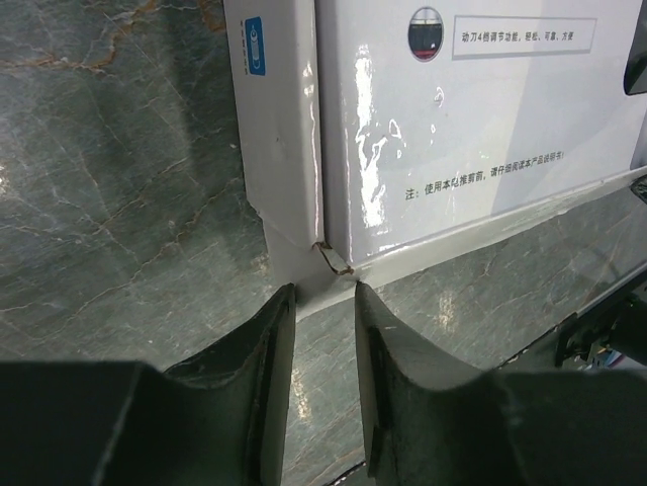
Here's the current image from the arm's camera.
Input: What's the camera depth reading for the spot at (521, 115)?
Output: Depth: 13.9 cm.
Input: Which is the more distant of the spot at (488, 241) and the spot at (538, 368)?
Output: The spot at (538, 368) sits farther back.
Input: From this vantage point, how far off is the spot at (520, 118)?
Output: Looks like 13.9 cm.
